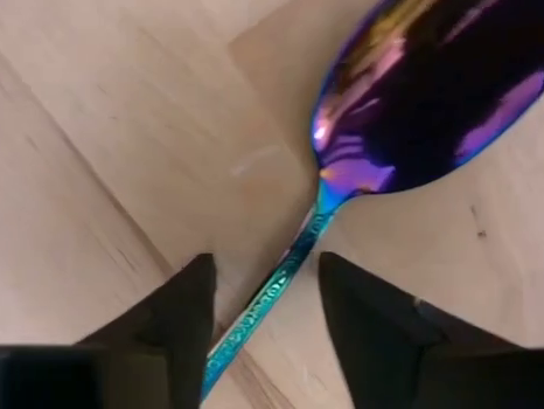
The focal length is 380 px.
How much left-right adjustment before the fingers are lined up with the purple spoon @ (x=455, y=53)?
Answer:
Roughly 4 cm to the right.
